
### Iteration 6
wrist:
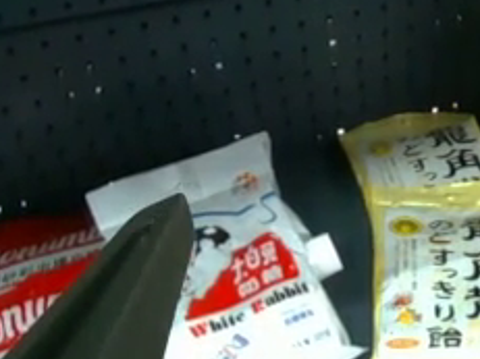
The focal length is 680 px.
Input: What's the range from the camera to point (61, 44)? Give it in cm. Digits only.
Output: 59.0

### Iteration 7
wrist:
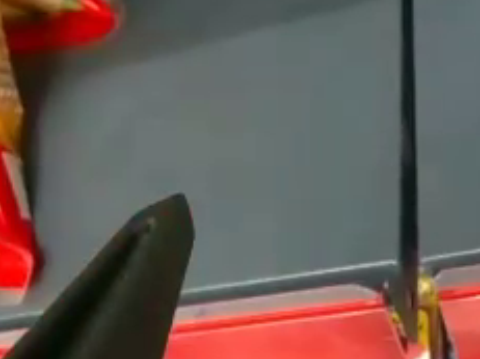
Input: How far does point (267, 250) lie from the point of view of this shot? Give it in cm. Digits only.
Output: 26.1
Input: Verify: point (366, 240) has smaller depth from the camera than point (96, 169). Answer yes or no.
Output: Yes.
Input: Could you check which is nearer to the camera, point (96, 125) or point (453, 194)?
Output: point (453, 194)

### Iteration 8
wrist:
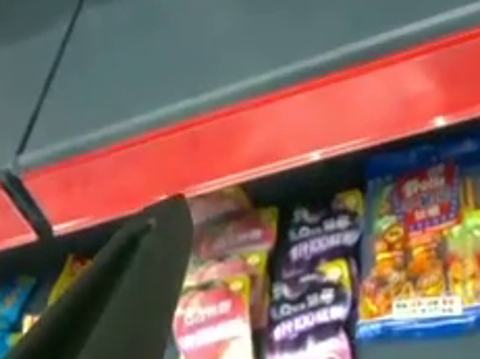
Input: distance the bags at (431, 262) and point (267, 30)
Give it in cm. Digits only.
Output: 38.6
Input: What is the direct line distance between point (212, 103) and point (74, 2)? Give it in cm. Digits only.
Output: 22.6
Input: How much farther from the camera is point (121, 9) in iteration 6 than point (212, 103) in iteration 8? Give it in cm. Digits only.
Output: 19.9
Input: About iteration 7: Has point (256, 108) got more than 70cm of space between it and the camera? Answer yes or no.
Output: No.
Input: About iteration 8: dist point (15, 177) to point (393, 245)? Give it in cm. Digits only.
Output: 40.5
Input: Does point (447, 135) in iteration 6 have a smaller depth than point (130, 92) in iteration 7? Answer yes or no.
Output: No.
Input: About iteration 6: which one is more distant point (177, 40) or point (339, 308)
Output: point (177, 40)
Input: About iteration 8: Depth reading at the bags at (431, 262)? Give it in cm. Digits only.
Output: 69.2
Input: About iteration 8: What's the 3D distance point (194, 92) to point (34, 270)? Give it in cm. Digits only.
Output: 79.7
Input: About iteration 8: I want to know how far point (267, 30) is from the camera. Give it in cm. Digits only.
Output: 39.4
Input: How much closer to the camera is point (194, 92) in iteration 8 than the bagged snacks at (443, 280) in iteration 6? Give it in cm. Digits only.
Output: 9.7
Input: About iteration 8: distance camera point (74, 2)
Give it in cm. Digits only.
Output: 56.2
